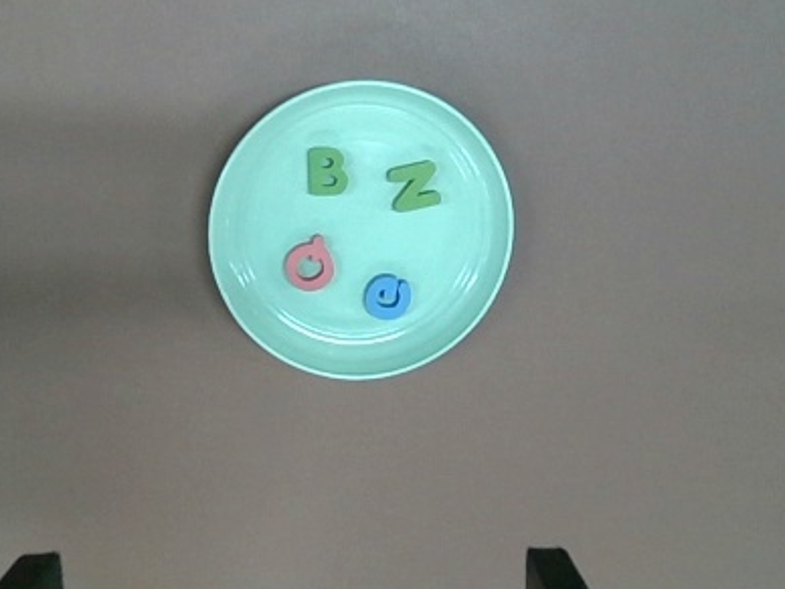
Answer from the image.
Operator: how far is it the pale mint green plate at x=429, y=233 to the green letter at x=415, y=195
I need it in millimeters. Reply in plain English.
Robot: The green letter at x=415, y=195 lies at a distance from the pale mint green plate at x=429, y=233 of about 29 mm.
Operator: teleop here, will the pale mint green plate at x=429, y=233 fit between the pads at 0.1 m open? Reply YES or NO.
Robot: NO.
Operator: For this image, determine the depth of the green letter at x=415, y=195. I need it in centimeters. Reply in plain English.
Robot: The green letter at x=415, y=195 appears at a camera distance of 52.1 cm.
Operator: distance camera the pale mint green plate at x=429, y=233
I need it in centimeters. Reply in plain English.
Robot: The pale mint green plate at x=429, y=233 sits 53.2 cm from the camera.
